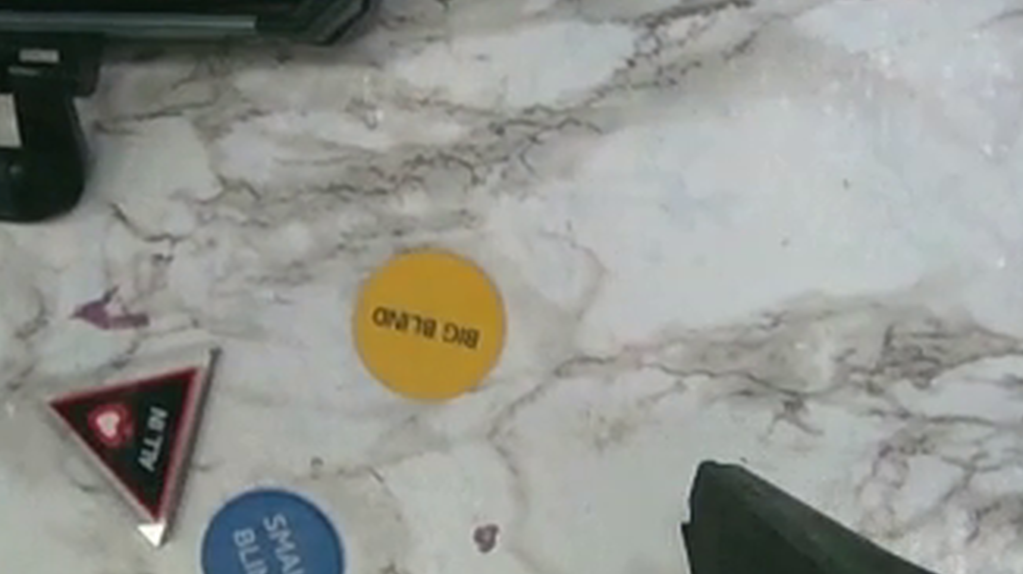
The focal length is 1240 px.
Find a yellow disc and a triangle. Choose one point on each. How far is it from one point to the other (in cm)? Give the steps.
Yellow disc: pixel (428, 324), depth ≈ 39.5 cm
Triangle: pixel (136, 431), depth ≈ 41.6 cm
Difference across the image ≈ 10.4 cm
Depth difference = 41.6 - 39.5 = 2.1 cm
Straight-line distance = sqrt(difference across the image^2 + depth difference^2) = sqrt(10.4^2 + 2.1^2) = 10.6 cm
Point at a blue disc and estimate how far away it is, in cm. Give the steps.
Pixel: (271, 556)
Edge pixels: (202, 561), (343, 561)
Apparent size = 343 - 202 = 141 px
Physical size ≈ 5.0 cm
Depth = focal length * physical size / apparent size = 1240 * 5.0 / 141 = 44.0 cm
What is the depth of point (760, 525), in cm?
12.0
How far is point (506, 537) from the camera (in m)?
0.399
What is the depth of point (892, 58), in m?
0.358
